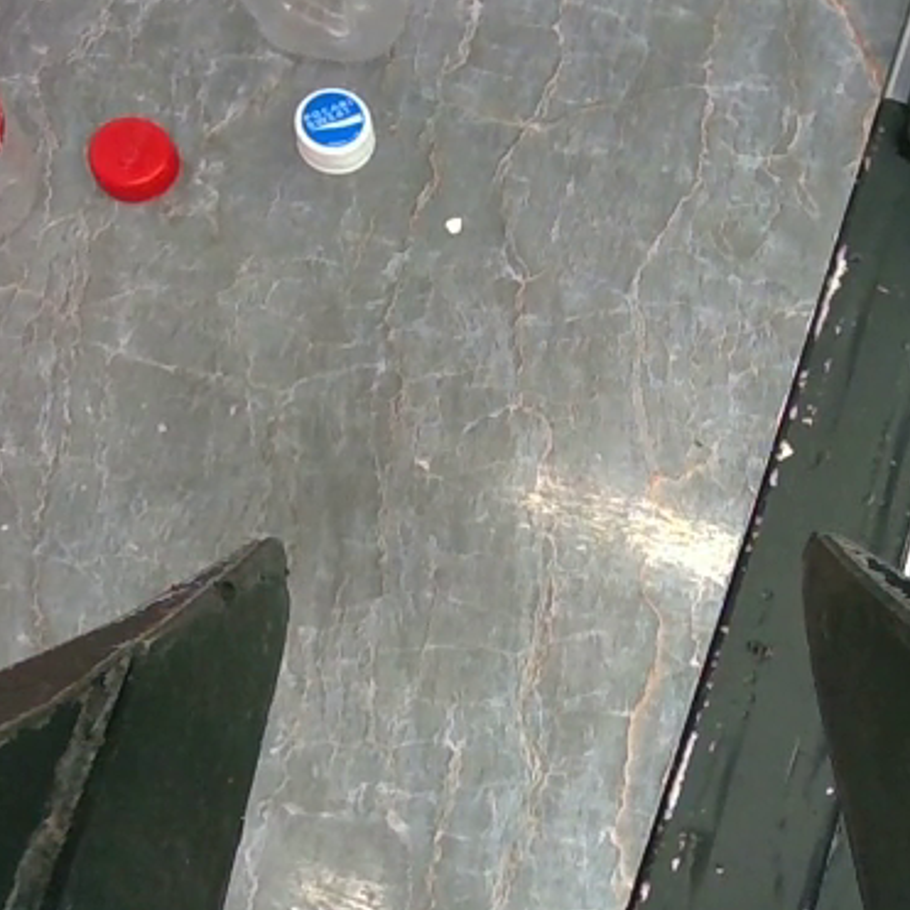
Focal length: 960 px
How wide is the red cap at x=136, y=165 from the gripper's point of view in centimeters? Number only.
3.0
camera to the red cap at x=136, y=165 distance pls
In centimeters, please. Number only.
36.3
